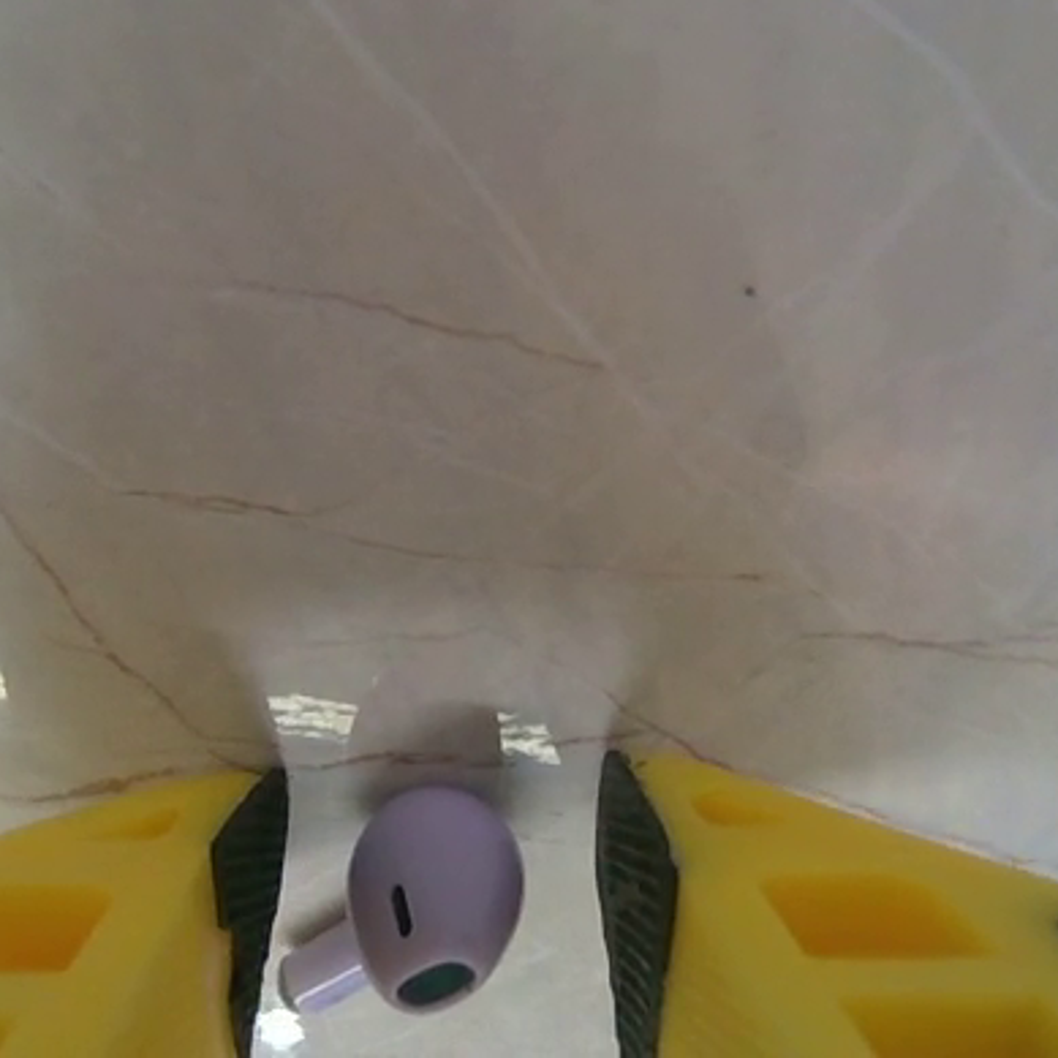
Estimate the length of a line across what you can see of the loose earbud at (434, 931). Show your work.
Actual span ≈ 1.3 cm
Endpoints: (349, 879), (493, 967)
Apparent span = √((493 − 349)² + (967 − 879)²) = 169 px
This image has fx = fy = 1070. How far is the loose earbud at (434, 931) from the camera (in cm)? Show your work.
Depth = focal length × actual span / apparent span = 1070 × 1.3 / 169 = 8.2 cm
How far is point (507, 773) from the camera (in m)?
0.091
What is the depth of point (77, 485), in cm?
7.2
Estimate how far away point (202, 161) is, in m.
0.061
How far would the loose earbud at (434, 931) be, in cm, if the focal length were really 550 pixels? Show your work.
Depth = focal length × actual span / apparent span = 550 × 1.3 / 169 = 4.2 cm
